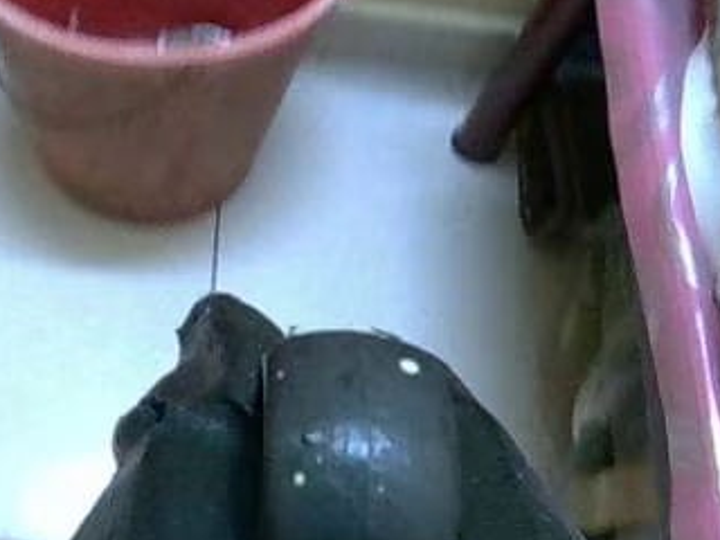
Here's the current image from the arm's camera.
Measure how far pixel column 491, row 149 and pixel column 273, row 365 are from each other. [m] Reply in plain English.

As the crow flies, pixel column 491, row 149 to pixel column 273, row 365 is 0.879 metres.

Please determine whether pixel column 561, row 262 is closer to the camera than pixel column 273, row 365. Return a boolean.

false

Tell me the distance from the camera to pixel column 138, row 268. [m] Reply in plain English.

The depth of pixel column 138, row 268 is 0.835 metres.

What's the as-the-crow-flies distance from pixel column 138, row 268 to pixel column 561, row 262, in m? Reply in plain English.

The vector from pixel column 138, row 268 to pixel column 561, row 262 has a length of 0.395 metres.

Please report the distance between the lens and pixel column 196, row 219. [m] Reply in plain English.

Pixel column 196, row 219 lies at roughly 0.861 metres from the camera.

how far between pixel column 385, row 174 and pixel column 196, row 219
[m] Reply in plain English.

The Euclidean distance from pixel column 385, row 174 to pixel column 196, row 219 measures 0.194 metres.

Estimate how far from the lens pixel column 41, row 203 is. [m] Reply in plain English.

The range from the camera to pixel column 41, row 203 is 0.839 metres.

How far into the scene is pixel column 491, row 149, counting from the camera, in m? Reply in plain English.

From the lens, pixel column 491, row 149 is about 0.930 metres away.

